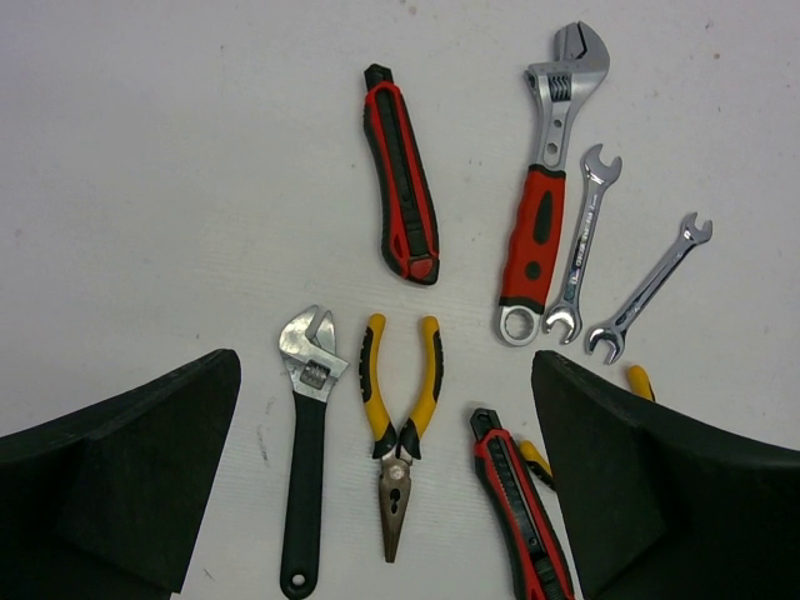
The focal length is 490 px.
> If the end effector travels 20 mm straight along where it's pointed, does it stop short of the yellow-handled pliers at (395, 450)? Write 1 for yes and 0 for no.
1
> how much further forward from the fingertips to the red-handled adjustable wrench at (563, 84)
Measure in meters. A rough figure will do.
Approximately 0.28 m.
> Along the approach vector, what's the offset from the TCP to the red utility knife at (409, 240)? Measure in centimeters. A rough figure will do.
Approximately 16 cm.
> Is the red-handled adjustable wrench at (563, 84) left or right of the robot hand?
Right.
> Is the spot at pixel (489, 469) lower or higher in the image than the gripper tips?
Lower.
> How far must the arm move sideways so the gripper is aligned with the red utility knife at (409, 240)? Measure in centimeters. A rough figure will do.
Right 1 cm.
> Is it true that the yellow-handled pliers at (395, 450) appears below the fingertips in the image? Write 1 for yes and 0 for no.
1.
